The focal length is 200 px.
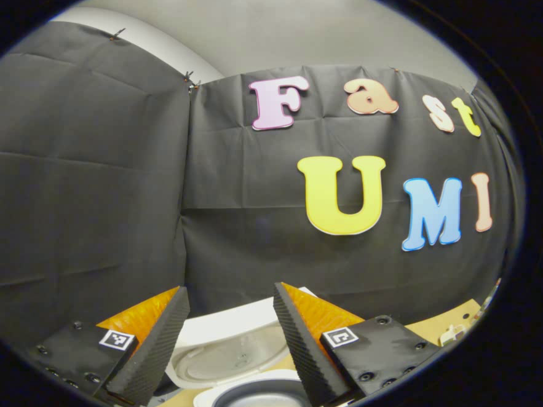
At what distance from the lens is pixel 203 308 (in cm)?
79.7

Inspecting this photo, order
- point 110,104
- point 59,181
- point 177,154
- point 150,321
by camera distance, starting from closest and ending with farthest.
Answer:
point 150,321
point 59,181
point 110,104
point 177,154

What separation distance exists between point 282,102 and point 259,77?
285 mm

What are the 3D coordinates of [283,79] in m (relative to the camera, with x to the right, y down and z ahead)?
(0.111, -0.751, 0.870)

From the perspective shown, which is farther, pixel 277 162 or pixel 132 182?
pixel 277 162

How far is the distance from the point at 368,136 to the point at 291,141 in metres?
0.349

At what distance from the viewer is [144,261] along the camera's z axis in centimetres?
63.9

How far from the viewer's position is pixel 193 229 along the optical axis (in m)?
0.858

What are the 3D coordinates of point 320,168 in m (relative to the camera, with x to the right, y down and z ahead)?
(0.200, -0.158, 0.765)

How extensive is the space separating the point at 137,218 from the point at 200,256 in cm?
35.1

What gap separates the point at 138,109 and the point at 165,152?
0.909 feet

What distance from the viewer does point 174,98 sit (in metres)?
0.865

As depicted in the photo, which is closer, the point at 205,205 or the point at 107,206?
the point at 107,206

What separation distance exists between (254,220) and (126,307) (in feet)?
2.214

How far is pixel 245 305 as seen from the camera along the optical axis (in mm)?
229

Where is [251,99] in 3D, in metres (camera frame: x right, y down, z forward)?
(-0.075, -0.622, 0.908)

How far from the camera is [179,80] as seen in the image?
2.971ft

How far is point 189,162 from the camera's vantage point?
93.2 cm

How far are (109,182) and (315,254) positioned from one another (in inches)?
32.81

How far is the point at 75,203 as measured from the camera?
14.97 inches

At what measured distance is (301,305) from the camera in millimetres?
115

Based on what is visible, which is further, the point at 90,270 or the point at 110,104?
the point at 110,104

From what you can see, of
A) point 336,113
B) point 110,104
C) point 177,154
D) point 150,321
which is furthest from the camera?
point 177,154
